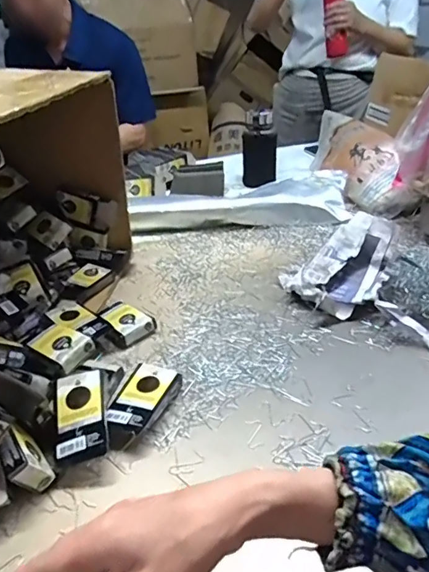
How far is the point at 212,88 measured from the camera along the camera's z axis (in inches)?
106.55

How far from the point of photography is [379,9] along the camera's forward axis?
154.5cm

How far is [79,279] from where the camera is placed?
71.7cm

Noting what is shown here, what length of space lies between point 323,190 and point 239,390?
1.839ft

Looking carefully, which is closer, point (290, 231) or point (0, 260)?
point (0, 260)

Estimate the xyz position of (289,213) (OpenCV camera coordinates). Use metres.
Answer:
(0.146, -0.142, 0.910)

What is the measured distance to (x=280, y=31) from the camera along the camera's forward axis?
2232mm

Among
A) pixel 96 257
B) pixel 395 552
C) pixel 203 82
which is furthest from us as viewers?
pixel 203 82

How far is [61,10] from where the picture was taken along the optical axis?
120.3cm

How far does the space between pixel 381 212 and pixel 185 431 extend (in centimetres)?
62.7

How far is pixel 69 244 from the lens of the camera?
80.5cm

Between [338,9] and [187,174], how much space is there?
2.449 feet

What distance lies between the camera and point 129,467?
18.05 inches

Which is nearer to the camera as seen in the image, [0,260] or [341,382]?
[341,382]

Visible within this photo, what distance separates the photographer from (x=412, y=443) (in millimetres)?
299

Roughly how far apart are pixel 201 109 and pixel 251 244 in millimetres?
1740

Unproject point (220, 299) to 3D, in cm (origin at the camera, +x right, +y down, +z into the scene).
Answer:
(0.9, 2.0, 70.4)

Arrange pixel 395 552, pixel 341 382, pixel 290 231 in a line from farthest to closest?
pixel 290 231 → pixel 341 382 → pixel 395 552

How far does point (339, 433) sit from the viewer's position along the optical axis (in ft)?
1.573

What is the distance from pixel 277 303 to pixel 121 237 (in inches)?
12.34

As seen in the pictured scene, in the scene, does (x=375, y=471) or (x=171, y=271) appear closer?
(x=375, y=471)

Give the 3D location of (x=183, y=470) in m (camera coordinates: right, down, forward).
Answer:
(-0.030, 0.178, 0.452)

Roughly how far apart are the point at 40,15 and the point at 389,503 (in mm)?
1322
